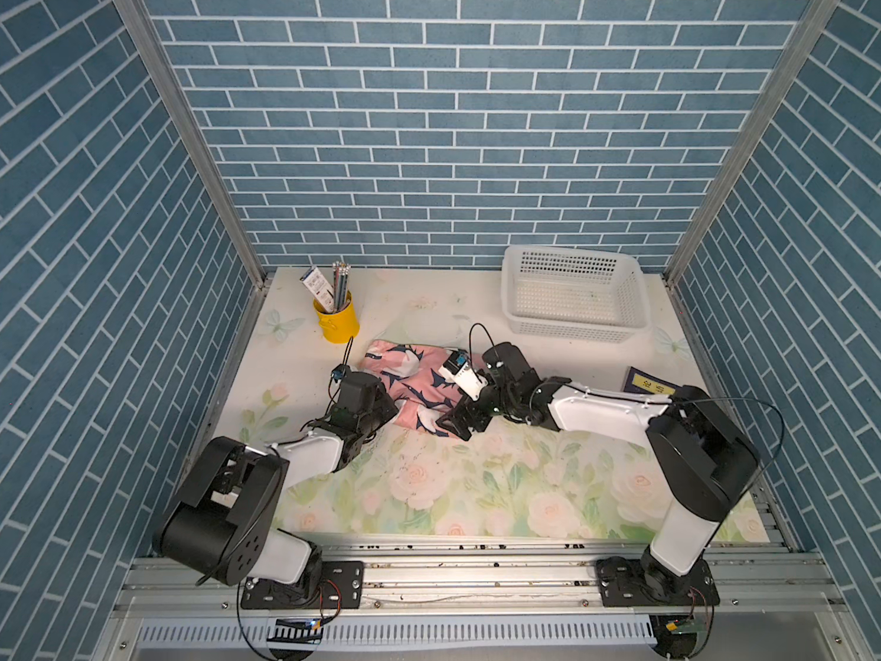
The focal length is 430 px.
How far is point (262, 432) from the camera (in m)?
0.934
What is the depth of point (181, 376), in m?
0.918
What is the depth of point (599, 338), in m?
1.058
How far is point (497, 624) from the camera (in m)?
0.718
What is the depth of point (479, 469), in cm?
88.3
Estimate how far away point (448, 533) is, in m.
0.807
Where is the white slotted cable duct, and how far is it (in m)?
(217, 633), 0.710 m
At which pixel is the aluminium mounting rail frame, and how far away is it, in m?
(439, 579), 0.766 m
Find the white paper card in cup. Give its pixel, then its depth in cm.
(312, 278), 98.4 cm
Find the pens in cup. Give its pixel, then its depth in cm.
(340, 272), 99.7 cm
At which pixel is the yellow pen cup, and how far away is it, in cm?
(341, 326), 103.1 cm
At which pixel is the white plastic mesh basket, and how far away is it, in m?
(565, 294), 1.190 m
